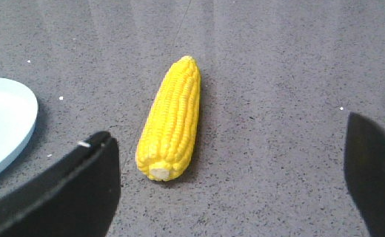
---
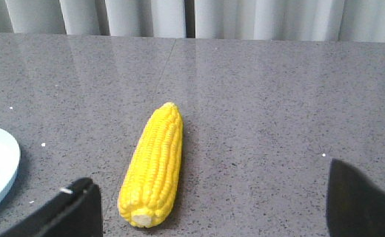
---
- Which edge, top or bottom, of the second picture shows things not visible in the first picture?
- Top.
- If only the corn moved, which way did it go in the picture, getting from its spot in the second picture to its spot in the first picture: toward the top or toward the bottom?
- Toward the top.
